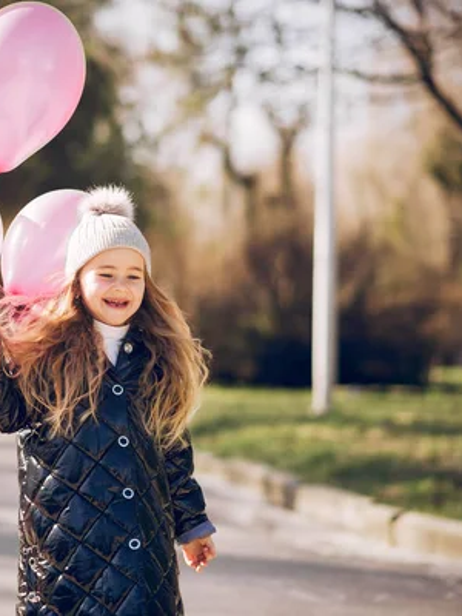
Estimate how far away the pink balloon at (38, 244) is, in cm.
377.9
